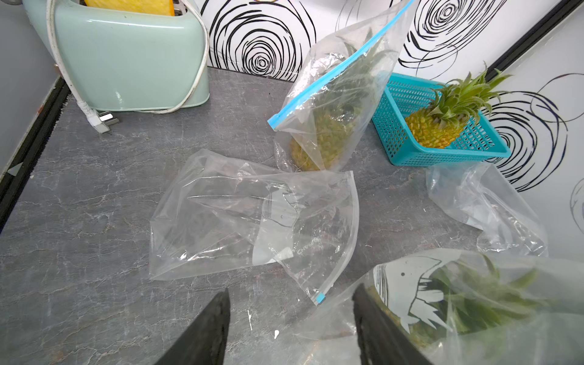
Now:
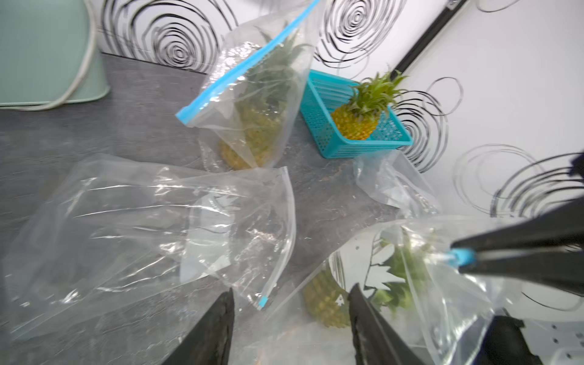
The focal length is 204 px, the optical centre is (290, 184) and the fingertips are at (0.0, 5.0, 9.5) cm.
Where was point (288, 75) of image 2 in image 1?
[368, 82]
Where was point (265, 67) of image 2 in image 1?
[347, 76]
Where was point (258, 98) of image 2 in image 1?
[335, 105]
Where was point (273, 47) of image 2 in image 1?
[357, 57]
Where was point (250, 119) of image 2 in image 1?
[323, 124]
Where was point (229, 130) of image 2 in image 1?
[303, 134]
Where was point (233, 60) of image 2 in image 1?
[316, 71]
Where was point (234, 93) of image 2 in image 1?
[315, 102]
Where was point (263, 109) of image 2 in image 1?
[338, 115]
